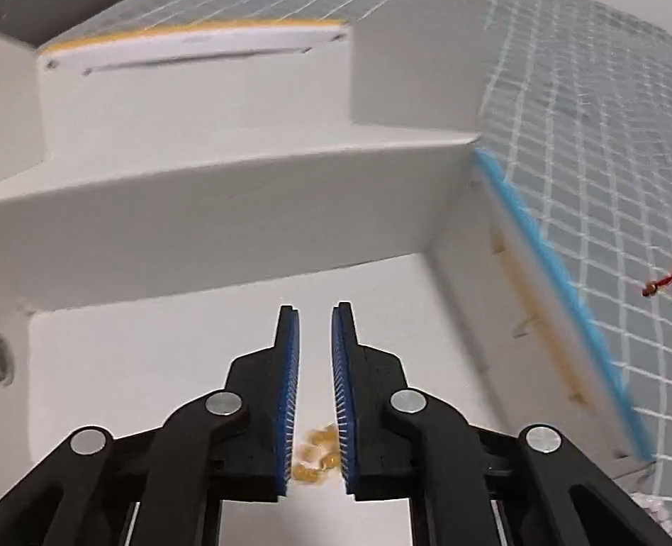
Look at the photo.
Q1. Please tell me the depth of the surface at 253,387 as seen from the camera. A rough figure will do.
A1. 3 inches.

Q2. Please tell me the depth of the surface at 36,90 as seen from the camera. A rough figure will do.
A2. 13 inches.

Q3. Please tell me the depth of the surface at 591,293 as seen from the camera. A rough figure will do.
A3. 14 inches.

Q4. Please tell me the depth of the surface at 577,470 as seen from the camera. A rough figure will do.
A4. 2 inches.

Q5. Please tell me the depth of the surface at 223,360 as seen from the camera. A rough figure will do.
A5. 11 inches.

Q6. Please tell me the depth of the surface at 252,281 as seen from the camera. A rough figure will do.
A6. 13 inches.

